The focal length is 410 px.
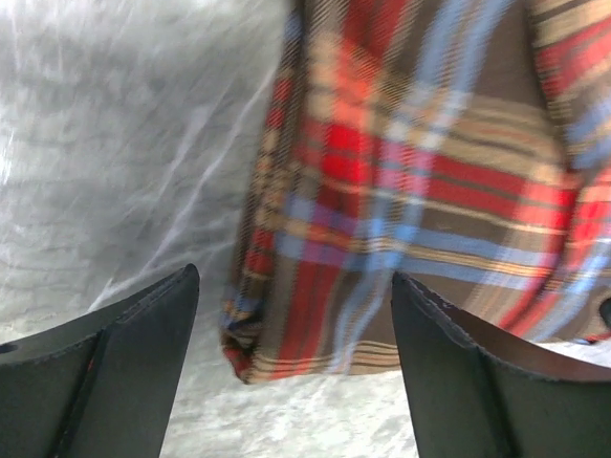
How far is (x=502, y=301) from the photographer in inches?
7.39

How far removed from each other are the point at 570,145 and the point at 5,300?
0.22 metres

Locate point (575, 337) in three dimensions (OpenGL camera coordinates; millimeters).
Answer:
(163, -66, -243)

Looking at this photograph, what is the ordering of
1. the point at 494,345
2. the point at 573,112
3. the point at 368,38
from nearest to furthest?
the point at 494,345
the point at 368,38
the point at 573,112

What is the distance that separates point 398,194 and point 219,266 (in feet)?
0.25

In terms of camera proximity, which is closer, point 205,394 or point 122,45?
point 122,45

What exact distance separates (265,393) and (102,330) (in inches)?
5.55

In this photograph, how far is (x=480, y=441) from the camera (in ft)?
0.23

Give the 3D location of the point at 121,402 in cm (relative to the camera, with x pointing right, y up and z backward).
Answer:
(-4.1, -3.9, -9.1)

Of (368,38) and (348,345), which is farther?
(348,345)

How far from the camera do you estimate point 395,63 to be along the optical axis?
0.14m

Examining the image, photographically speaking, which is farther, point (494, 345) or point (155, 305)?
point (155, 305)

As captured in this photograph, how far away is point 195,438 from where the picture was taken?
0.664 ft

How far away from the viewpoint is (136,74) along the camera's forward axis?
0.415ft

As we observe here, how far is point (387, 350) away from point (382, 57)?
128 mm

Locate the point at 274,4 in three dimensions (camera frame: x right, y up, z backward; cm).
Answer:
(-1.0, 7.5, -13.6)

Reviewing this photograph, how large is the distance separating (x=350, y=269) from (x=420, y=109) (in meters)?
0.06

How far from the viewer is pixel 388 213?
0.15 meters

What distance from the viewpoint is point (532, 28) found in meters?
0.15

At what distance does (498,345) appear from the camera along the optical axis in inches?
3.21

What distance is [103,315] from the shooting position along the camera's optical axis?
9.7 cm

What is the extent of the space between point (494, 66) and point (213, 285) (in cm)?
13.8

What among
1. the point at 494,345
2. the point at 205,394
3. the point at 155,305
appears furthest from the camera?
the point at 205,394
